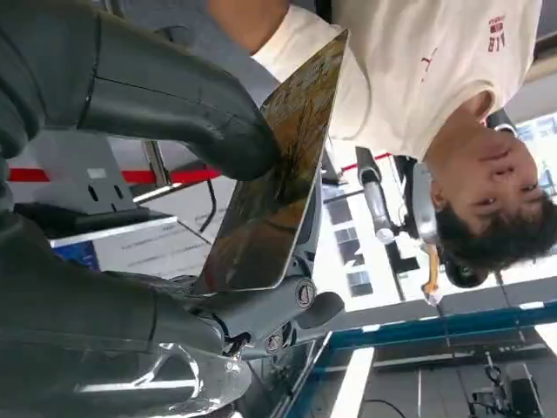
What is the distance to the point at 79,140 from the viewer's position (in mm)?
1114

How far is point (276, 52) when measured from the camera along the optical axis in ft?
2.024

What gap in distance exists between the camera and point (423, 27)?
2.101 feet

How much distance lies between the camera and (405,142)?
29.50 inches

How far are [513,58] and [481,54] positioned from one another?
0.288 ft

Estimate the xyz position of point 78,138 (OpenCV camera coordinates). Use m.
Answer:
(-0.602, -0.214, 1.112)

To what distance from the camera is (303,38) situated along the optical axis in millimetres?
609

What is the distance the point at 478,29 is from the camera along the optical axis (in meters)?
0.657

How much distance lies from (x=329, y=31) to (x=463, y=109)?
294mm

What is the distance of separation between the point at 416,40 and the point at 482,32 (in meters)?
0.122

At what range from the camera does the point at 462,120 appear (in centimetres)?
69.7

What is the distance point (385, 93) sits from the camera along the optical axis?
0.683 m

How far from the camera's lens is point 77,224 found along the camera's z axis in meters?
1.066

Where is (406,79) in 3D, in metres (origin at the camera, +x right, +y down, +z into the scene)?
(0.226, -0.230, 0.676)

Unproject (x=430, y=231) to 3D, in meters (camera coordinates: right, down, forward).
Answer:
(0.684, 0.100, 1.716)
